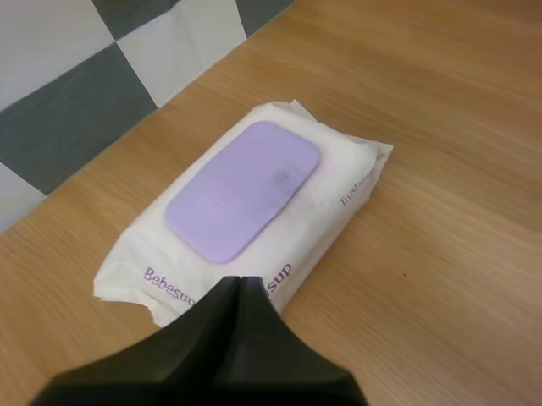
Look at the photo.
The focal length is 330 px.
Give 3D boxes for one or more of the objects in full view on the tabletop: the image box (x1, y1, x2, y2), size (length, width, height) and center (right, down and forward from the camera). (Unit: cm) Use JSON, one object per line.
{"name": "white wet wipes pack", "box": [94, 101, 392, 326], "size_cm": [22.4, 11.2, 7.7], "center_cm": [-1.3, 1.3, 25.2]}

